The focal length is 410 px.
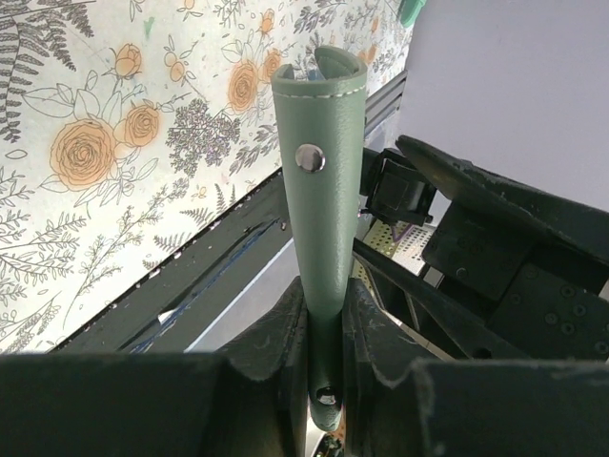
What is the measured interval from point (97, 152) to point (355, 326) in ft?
0.68

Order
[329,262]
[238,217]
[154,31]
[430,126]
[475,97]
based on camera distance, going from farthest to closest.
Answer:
1. [430,126]
2. [475,97]
3. [238,217]
4. [154,31]
5. [329,262]

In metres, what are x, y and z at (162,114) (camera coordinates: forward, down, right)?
(0.274, -0.074, -0.092)

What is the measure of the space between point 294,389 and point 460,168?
0.12 m

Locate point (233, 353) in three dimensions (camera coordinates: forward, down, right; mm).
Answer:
(78, 23, -13)

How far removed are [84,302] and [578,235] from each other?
28.8cm

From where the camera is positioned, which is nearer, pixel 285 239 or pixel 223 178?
pixel 223 178

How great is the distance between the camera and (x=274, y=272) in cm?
54.2

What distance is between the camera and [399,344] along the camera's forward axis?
0.266 ft

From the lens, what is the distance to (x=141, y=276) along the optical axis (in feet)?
1.04

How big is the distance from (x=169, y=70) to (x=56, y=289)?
15.0 cm

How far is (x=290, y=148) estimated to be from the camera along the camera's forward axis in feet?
0.29

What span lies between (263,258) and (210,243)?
12.0 cm

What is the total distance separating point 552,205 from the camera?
0.17m

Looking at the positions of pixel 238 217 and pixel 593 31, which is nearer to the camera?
pixel 238 217

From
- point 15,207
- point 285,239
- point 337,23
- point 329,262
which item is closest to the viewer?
point 329,262

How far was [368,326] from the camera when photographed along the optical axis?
3.63 inches

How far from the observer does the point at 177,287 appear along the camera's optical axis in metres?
0.36

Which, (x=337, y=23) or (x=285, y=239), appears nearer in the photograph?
(x=337, y=23)

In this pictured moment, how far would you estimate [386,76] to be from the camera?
2.187ft

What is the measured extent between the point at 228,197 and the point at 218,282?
9.4 cm

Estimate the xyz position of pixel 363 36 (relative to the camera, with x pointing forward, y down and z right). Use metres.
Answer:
(0.519, -0.244, 0.076)

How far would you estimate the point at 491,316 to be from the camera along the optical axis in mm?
197
